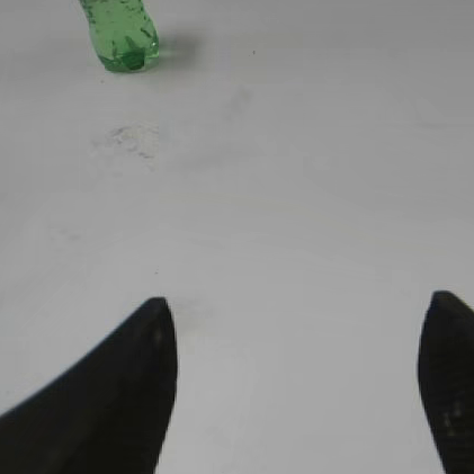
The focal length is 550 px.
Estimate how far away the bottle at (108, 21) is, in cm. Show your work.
Actual span ≈ 5.2 cm
Edge pixels: (88, 28), (144, 10)
Apparent span = sqrt((144 - 88)^2 + (28 - 10)^2) = 59 px
Distance = focal length * actual span / apparent span = 550 * 5.2 / 59 = 48.5 cm
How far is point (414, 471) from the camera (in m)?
0.314
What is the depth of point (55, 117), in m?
0.495
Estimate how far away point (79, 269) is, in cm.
39.9
